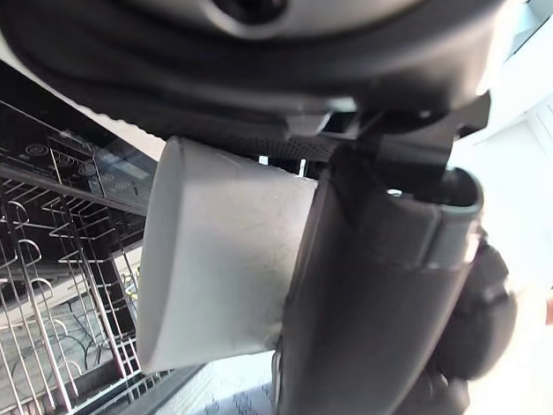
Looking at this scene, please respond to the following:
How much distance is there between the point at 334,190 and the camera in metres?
0.059

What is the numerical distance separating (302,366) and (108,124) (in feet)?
0.684

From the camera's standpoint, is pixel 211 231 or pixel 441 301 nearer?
pixel 441 301

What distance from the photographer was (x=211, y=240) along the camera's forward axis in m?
0.080

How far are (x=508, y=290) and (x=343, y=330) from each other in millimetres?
98

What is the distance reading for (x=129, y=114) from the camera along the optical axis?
64 millimetres

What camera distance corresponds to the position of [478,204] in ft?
0.164

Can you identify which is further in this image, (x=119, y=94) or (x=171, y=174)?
(x=171, y=174)

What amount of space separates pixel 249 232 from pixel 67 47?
58 mm

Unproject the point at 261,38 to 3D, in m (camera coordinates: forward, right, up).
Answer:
(0.045, -0.002, 0.028)

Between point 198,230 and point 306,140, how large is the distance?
41 mm

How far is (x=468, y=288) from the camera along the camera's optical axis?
0.406 feet

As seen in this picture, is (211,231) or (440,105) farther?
(211,231)

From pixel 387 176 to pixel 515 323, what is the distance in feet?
0.399

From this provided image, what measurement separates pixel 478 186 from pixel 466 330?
4.68 inches

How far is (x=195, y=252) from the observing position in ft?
0.258

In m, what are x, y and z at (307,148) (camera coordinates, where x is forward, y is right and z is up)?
(0.083, 0.010, 0.018)

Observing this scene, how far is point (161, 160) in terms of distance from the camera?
0.293ft

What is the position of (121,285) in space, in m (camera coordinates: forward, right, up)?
(0.550, -0.311, -0.157)

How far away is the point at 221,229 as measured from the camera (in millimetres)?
82

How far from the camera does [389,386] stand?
6.3 centimetres
